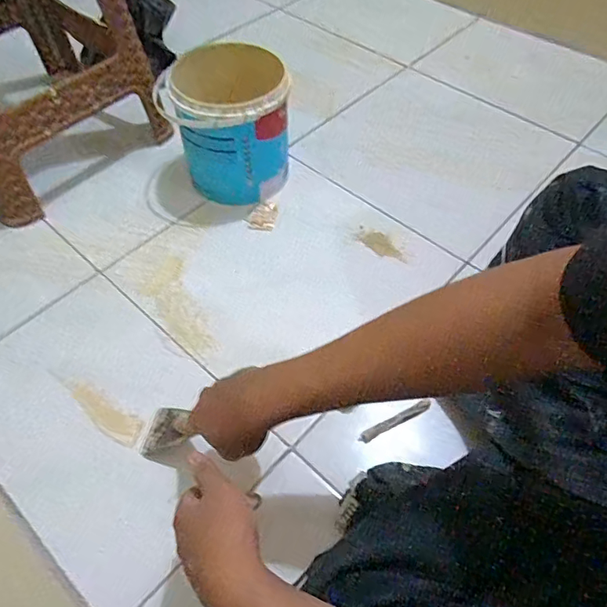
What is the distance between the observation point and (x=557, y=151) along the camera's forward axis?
3.094ft

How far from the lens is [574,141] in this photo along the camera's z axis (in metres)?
0.949

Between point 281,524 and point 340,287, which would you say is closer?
point 281,524

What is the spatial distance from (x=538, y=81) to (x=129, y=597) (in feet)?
4.155

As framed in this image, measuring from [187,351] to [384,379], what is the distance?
0.353 m

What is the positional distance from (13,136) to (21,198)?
0.101 m

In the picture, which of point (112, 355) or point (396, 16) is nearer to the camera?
point (112, 355)

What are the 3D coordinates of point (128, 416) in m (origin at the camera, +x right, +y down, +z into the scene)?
(-0.221, 0.143, 0.620)

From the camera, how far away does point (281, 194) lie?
0.856 metres

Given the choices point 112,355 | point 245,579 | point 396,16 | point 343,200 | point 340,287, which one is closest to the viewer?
point 245,579

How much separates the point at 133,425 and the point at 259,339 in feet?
0.647

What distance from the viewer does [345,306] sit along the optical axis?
0.739 metres

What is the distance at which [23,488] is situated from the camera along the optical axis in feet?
1.867

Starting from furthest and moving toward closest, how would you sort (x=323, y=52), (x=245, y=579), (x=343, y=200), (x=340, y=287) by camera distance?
(x=323, y=52), (x=343, y=200), (x=340, y=287), (x=245, y=579)

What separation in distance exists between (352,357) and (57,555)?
397 millimetres

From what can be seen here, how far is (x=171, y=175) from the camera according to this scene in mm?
868

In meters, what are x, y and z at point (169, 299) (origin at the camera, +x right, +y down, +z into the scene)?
(-0.200, -0.006, 0.730)

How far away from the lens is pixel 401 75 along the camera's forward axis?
3.419 feet

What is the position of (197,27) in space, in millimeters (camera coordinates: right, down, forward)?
(-342, -889, 1580)

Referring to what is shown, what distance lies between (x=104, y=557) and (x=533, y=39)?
133.7cm

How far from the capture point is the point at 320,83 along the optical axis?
50.40 inches

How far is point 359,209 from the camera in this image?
2.743ft

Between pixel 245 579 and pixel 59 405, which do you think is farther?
pixel 59 405
